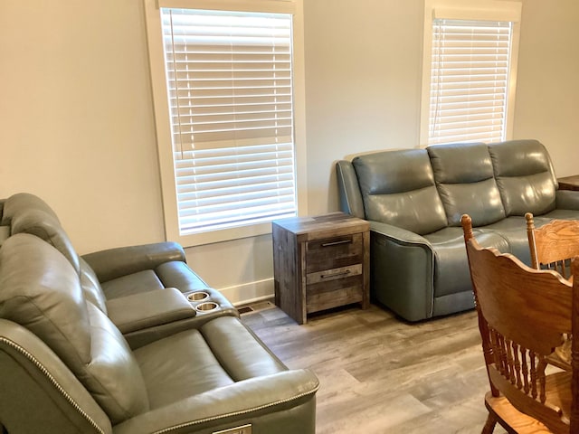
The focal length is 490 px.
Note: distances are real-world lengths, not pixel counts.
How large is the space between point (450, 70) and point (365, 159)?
46.2 inches

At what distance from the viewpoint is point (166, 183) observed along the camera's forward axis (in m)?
3.14

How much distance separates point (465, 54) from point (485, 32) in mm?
275

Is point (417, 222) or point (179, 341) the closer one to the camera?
point (179, 341)

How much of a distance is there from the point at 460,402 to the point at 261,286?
1.64 meters

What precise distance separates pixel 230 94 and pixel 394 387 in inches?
80.4

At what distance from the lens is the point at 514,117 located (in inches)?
173

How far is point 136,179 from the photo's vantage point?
3.07m

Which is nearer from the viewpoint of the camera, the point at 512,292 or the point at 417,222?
the point at 512,292

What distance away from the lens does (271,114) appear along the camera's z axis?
3400mm

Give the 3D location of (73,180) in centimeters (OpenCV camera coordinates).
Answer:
(-128, -22, 290)

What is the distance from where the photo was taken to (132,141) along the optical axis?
3.01 metres

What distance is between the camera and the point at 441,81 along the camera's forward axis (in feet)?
13.1

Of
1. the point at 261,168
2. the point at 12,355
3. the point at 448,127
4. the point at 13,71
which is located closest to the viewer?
the point at 12,355

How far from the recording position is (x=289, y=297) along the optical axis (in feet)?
10.8

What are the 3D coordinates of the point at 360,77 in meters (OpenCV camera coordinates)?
(0.52, -1.03, 3.63)

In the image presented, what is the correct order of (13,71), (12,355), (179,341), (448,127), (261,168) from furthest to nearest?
1. (448,127)
2. (261,168)
3. (13,71)
4. (179,341)
5. (12,355)

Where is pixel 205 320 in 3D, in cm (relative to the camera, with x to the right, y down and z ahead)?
(-38, 47, 225)

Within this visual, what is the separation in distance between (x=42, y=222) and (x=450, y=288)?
234cm

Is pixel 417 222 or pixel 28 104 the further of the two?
pixel 417 222

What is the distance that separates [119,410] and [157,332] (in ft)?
2.52

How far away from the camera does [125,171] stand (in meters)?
3.03

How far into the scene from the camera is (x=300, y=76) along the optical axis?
341cm
